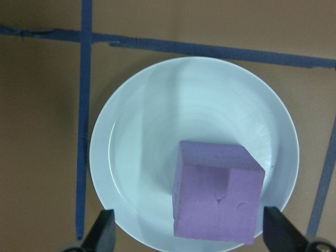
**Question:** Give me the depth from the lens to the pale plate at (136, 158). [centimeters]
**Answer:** 23.4 centimeters

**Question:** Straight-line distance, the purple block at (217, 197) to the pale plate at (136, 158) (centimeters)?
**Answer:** 9.2 centimeters

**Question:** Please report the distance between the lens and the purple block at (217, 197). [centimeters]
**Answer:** 17.3 centimeters

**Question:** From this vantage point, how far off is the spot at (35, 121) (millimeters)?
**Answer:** 236 millimeters

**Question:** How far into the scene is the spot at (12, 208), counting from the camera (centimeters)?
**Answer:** 25.4 centimeters

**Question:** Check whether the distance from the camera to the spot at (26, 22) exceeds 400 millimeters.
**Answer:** nope

